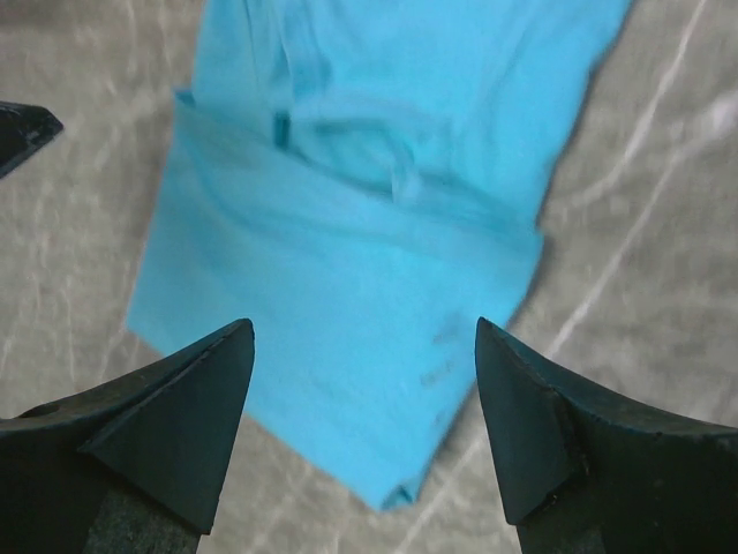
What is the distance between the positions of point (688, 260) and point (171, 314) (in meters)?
0.330

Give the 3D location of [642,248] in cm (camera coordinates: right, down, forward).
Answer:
(12.8, -1.3, 21.7)

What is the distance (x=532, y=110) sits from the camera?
22.5 cm

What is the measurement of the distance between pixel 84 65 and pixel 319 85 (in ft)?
0.802

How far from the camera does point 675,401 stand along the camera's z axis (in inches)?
8.52

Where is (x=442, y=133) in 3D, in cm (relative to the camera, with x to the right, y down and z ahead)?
(3.4, -7.6, 24.4)

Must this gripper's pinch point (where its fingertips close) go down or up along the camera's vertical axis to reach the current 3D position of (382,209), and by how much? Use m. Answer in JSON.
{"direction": "up", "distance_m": 0.056}

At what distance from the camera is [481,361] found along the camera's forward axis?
0.451 ft

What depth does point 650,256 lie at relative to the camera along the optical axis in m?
0.216

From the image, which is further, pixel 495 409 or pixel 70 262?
pixel 70 262

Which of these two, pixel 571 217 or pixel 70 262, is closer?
pixel 571 217

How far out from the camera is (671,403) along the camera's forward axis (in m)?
0.217

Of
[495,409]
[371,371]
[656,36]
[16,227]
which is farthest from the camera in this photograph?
[16,227]

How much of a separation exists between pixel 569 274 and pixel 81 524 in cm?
22.1

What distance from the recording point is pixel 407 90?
0.250m

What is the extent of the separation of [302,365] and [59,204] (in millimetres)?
289

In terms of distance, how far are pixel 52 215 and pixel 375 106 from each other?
33.5cm

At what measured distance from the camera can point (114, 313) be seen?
382 millimetres

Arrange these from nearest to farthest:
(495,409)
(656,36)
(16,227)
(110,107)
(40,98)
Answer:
1. (495,409)
2. (656,36)
3. (110,107)
4. (40,98)
5. (16,227)

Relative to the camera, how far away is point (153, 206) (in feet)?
1.157

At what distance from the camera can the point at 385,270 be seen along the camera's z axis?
262 millimetres

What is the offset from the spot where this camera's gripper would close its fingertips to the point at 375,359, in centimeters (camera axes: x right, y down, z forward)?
(0.4, 3.2, 12.0)

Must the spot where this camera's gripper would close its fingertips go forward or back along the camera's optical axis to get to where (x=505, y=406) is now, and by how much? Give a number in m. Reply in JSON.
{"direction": "back", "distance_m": 0.038}

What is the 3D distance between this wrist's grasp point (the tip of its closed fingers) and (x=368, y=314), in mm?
122

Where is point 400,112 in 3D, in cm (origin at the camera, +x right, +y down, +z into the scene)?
(1.2, -9.0, 25.0)

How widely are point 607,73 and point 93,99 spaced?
0.383 metres

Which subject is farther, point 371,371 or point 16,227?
point 16,227
